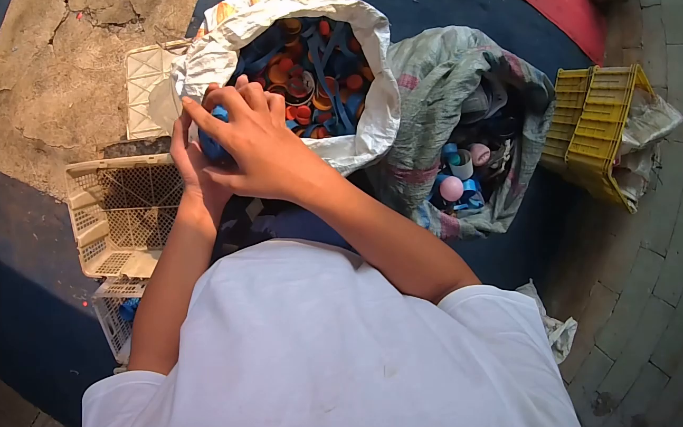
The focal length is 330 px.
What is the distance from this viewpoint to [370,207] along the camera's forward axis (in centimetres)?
34.7

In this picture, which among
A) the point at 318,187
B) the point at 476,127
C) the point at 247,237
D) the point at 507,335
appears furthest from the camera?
the point at 476,127

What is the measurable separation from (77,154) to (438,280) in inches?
63.83

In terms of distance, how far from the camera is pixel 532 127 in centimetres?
76.1

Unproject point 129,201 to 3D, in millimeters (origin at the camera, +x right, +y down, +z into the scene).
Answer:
(-680, -30, 885)

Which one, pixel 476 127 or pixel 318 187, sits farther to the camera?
pixel 476 127

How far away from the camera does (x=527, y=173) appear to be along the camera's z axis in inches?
30.93

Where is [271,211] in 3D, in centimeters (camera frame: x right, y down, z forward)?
(-12.5, -0.3, 56.9)

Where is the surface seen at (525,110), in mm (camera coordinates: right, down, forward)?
(526, -275, 771)

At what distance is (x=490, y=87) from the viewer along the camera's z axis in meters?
0.692

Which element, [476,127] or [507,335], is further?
[476,127]

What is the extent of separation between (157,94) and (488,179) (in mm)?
860

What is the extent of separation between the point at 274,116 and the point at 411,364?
0.282 meters

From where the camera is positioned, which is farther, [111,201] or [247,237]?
[111,201]

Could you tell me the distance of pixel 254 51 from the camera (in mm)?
503

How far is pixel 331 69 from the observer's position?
55.5 cm

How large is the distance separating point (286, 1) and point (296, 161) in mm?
278

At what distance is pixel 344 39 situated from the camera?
51.0 cm

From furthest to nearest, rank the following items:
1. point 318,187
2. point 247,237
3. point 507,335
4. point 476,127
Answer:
point 476,127 → point 247,237 → point 318,187 → point 507,335

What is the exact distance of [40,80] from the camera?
0.983 metres

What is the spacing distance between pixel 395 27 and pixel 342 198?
131.7 centimetres

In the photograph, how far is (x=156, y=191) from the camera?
35.05 inches

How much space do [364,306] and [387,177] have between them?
49.7 cm
